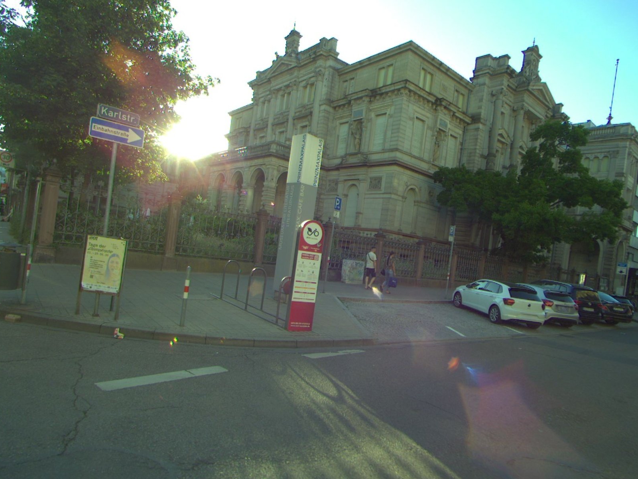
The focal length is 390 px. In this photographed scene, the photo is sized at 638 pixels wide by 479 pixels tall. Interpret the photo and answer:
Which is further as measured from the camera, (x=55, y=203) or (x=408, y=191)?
(x=408, y=191)

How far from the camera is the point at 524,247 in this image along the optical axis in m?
26.1

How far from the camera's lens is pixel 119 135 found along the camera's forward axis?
6226 millimetres

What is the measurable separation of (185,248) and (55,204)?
3910mm

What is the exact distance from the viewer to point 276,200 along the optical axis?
120ft

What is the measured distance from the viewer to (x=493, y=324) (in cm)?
1416

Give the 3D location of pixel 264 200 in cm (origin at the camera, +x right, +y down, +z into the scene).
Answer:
(-442, -304, 3171)

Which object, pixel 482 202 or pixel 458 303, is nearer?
pixel 458 303

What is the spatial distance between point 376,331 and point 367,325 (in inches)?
19.3

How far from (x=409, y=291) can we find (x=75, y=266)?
44.4 feet

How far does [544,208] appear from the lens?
24.4 meters

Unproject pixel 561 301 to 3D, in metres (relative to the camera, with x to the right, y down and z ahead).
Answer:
(9.35, 2.32, 15.35)

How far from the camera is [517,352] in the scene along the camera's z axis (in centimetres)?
934

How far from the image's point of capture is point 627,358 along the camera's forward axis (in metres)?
10.5

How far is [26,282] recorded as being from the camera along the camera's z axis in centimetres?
630

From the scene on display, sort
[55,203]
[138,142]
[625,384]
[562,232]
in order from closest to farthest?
[138,142] → [625,384] → [55,203] → [562,232]

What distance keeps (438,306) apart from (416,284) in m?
5.06

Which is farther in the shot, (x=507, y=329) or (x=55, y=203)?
(x=507, y=329)

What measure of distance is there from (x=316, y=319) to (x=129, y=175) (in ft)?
26.9

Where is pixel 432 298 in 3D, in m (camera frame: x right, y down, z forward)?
(5.05, 2.53, 17.66)

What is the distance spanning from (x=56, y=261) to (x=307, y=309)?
774 cm

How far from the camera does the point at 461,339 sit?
10.2 meters

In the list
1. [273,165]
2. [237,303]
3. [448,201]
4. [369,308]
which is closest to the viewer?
[237,303]
